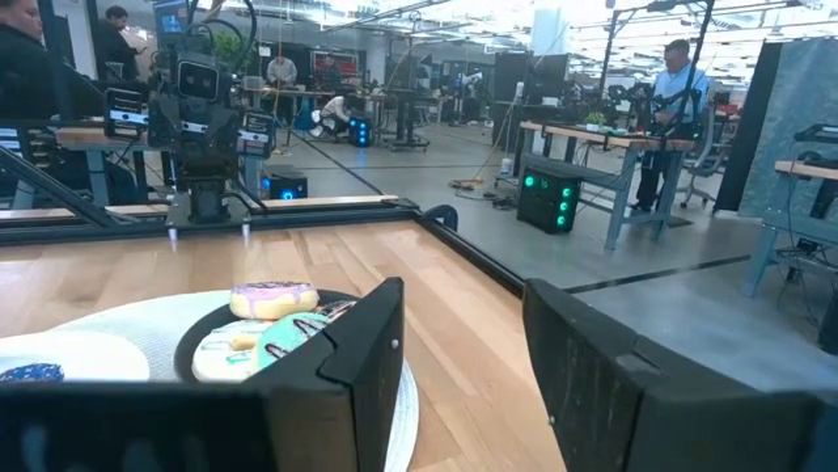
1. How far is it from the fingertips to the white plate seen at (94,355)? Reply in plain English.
Approximately 37.7 centimetres.
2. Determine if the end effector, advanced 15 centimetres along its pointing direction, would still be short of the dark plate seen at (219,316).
Yes.
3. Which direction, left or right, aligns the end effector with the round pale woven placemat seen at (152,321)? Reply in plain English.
Left, I think.
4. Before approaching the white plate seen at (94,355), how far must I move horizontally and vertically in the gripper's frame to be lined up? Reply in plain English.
The sideways and vertical offset from the gripper's axis to the white plate seen at (94,355) is 27.9 centimetres left and 16.2 centimetres down.
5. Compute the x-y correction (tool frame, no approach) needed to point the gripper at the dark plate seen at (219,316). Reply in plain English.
20.1 centimetres left and 16.0 centimetres down to line up with the dark plate seen at (219,316).
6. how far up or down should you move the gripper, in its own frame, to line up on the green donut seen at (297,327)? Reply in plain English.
The up/down offset of the green donut seen at (297,327) from the tool axis, in the gripper's own frame, is 12.8 centimetres down.
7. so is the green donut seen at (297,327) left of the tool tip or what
Yes.
